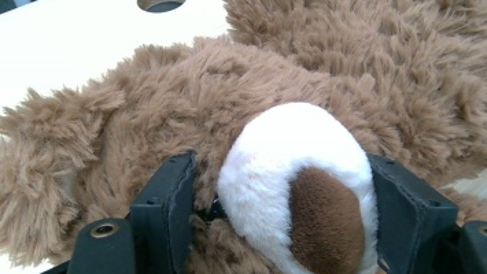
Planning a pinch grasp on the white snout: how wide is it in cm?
5 cm
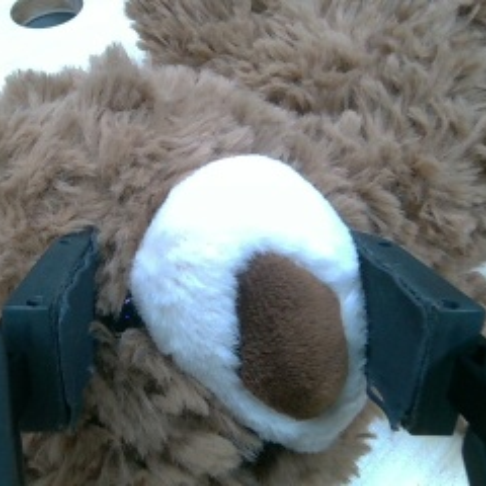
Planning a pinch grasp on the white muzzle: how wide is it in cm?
5 cm
